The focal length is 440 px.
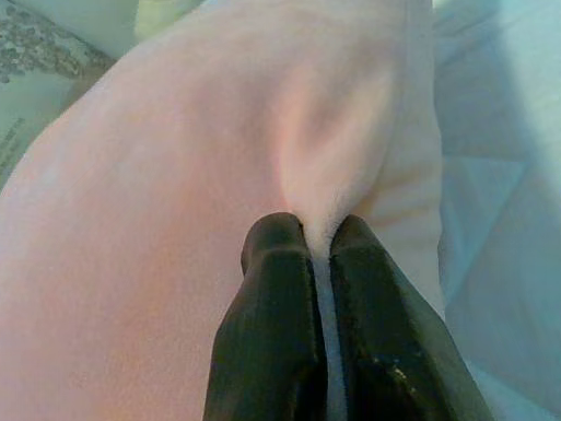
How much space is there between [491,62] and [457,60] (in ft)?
0.087

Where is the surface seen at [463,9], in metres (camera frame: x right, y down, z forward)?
(0.126, -0.139, 0.308)

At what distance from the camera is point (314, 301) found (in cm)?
6.6

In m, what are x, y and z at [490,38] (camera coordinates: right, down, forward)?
(0.127, -0.104, 0.271)

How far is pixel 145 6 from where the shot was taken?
39.79 inches

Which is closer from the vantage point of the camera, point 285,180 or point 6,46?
point 285,180

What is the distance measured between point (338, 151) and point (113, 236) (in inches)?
2.52

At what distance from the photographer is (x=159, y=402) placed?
8.6 cm

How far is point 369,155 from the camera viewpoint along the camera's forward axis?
0.110 meters

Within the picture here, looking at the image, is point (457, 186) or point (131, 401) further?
point (457, 186)

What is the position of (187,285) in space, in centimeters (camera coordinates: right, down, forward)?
(-2.1, 1.7, 10.1)

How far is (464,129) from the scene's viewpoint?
0.243m

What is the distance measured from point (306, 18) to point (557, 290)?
14.1 centimetres

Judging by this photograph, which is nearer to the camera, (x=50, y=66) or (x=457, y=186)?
(x=457, y=186)

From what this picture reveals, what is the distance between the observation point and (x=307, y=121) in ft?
0.394

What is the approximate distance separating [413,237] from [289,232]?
0.169ft

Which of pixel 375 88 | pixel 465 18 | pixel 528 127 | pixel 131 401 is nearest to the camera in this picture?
pixel 131 401

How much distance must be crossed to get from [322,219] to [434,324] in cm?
3.1

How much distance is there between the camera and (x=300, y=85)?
133 mm

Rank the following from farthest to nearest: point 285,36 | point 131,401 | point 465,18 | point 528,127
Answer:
point 465,18 → point 528,127 → point 285,36 → point 131,401

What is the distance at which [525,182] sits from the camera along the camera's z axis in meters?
0.199

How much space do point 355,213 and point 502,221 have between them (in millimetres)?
124

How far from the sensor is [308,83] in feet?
0.433
